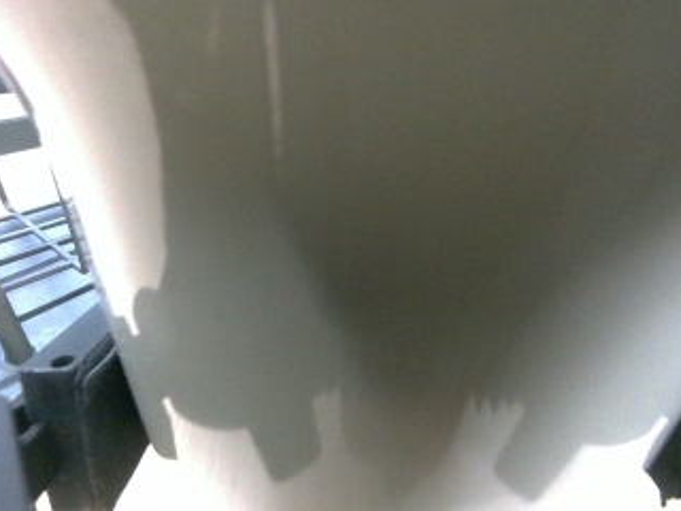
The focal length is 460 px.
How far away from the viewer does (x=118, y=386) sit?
2.79 inches

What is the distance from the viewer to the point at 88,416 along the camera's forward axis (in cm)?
6.5

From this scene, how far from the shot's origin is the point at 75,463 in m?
0.066

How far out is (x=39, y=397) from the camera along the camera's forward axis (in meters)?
0.064

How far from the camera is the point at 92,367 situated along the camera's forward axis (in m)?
0.067
